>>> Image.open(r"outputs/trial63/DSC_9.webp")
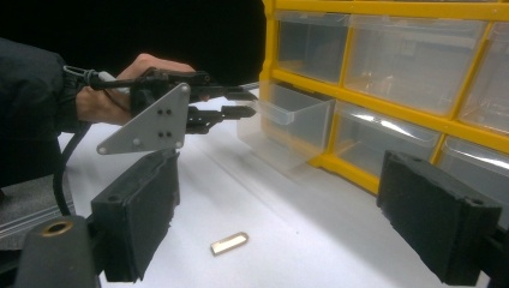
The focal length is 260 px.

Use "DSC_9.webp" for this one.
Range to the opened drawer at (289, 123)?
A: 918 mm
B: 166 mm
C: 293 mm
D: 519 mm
C: 293 mm
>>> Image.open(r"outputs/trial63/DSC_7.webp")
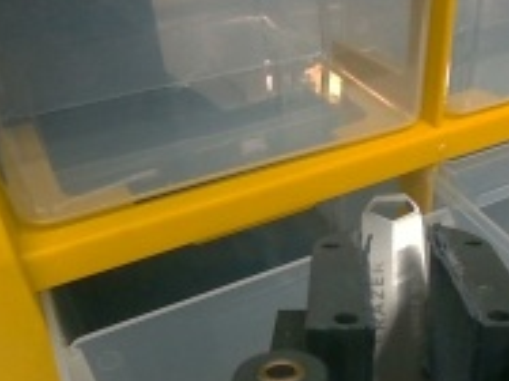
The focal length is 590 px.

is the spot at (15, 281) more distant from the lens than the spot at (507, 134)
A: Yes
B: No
B: No
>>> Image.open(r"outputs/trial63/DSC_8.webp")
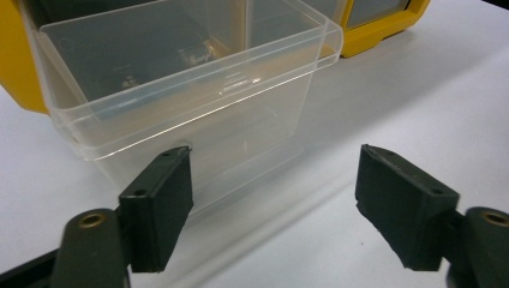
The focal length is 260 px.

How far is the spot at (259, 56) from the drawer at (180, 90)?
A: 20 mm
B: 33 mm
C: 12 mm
B: 33 mm
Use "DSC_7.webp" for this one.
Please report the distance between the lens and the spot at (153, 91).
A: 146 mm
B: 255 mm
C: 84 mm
A: 146 mm
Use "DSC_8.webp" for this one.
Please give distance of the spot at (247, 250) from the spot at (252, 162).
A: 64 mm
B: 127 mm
A: 64 mm
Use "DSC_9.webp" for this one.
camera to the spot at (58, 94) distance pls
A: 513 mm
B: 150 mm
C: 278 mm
C: 278 mm
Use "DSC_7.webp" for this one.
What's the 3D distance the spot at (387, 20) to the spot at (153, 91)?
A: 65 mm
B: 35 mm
A: 65 mm
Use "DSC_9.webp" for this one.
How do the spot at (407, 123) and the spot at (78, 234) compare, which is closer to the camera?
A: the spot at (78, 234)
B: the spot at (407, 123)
A: the spot at (78, 234)
